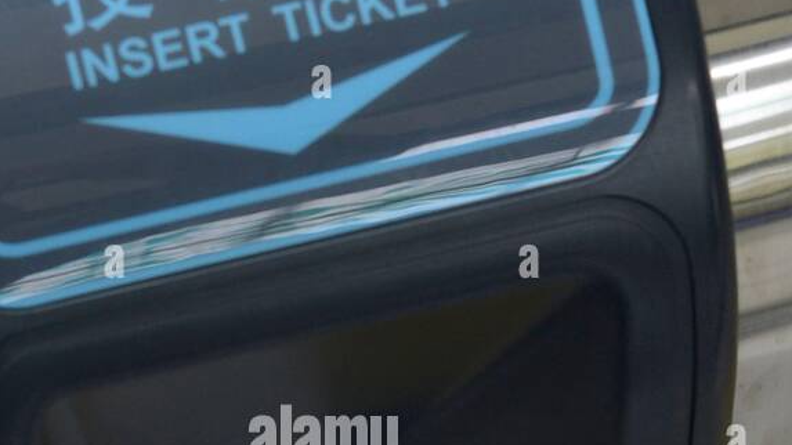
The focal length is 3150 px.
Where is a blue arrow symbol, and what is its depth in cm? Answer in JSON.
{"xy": [284, 118], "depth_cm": 65.7}
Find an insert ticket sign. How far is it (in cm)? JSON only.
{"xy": [255, 38], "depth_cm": 65.7}
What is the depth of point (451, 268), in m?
0.664
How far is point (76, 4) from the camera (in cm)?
65.3
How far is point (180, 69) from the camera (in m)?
0.654
